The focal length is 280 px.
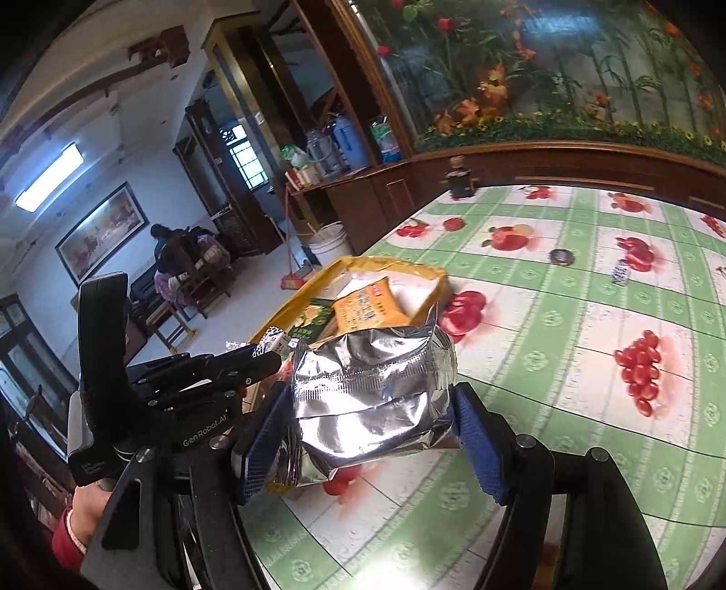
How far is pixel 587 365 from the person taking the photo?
0.19 metres

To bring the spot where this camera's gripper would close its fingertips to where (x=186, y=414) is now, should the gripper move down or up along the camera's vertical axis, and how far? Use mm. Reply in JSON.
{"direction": "down", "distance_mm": 18}

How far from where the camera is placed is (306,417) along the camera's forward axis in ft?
0.36

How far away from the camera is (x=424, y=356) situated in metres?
0.11

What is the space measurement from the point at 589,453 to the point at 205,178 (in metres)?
5.28

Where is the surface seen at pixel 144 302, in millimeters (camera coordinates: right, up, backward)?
(-3551, 169, -3330)

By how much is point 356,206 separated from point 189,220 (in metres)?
4.08

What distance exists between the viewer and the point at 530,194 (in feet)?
1.54

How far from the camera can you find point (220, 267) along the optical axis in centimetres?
305.7

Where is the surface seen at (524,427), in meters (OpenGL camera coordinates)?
(0.118, -0.089, -0.179)

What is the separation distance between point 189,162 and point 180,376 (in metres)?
5.21

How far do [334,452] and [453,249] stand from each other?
379 mm

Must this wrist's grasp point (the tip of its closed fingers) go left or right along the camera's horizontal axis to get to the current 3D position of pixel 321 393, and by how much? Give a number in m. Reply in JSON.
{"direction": "left", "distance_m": 0.022}

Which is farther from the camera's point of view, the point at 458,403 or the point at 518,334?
the point at 518,334

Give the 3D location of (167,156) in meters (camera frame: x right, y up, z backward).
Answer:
(-3.616, 2.786, -3.402)

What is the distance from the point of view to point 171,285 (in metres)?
2.54

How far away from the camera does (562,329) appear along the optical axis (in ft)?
0.75

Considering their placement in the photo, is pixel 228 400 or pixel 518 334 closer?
pixel 228 400

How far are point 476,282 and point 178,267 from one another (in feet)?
10.62

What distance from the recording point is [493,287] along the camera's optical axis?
313 millimetres

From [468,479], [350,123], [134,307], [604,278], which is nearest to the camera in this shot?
[468,479]

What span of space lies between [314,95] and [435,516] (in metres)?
5.66

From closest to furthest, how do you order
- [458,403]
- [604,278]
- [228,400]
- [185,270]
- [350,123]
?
[458,403]
[228,400]
[604,278]
[350,123]
[185,270]

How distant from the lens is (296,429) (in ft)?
0.36

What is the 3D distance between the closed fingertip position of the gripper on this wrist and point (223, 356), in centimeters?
13.9

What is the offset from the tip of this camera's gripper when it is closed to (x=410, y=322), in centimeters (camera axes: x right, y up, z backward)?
(3.7, 2.7, -13.6)

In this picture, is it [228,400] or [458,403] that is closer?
[458,403]
